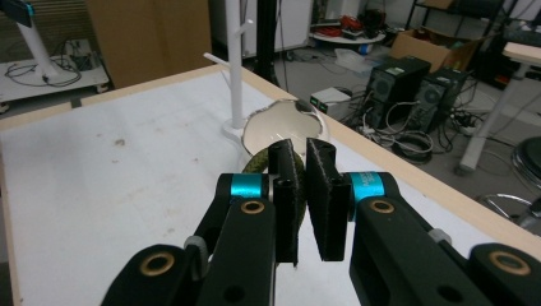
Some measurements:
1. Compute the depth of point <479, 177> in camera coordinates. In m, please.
1.42
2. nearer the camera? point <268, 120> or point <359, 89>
point <268, 120>
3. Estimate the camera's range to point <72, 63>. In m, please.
2.00
